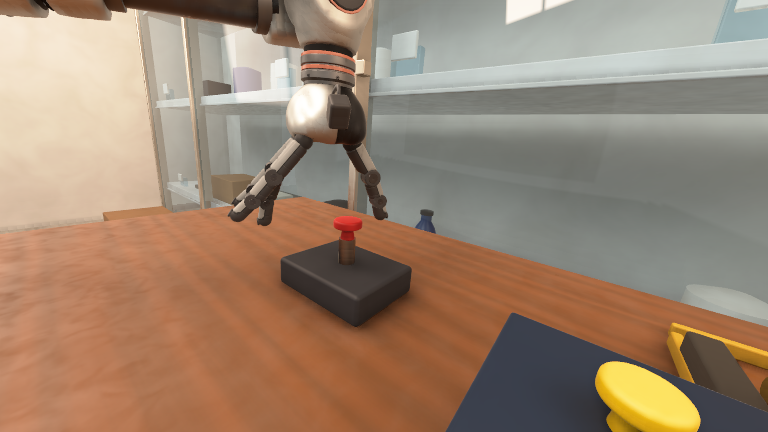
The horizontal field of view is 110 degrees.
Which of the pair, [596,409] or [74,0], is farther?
[74,0]

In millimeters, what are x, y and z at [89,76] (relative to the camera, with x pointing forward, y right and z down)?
(2683, -2934, -1390)

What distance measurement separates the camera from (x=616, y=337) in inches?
14.36

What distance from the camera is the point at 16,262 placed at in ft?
1.43

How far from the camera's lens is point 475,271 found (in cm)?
53.2

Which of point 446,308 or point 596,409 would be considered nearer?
point 596,409

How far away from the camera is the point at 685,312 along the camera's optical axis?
441 mm

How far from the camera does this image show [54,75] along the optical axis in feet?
8.25

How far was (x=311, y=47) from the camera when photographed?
0.899 feet

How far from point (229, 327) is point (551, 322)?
43.3cm

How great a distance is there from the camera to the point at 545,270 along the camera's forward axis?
1.844ft

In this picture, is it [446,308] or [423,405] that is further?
[446,308]

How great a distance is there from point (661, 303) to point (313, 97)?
2.108ft

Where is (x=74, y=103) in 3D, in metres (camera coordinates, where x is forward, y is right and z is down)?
(2.644, -3.040, -1.105)

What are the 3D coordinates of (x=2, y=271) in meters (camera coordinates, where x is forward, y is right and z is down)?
(0.408, -0.578, 0.084)

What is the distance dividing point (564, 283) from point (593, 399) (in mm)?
422

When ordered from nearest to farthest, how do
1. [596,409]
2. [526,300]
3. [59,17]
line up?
[596,409] < [526,300] < [59,17]

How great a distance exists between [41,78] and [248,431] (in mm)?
4029

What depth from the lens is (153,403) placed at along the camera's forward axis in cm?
23.1

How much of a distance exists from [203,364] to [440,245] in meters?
0.51

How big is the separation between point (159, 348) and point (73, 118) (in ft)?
12.63

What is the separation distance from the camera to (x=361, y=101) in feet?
2.74

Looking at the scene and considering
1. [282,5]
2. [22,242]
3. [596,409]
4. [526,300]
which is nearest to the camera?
[596,409]
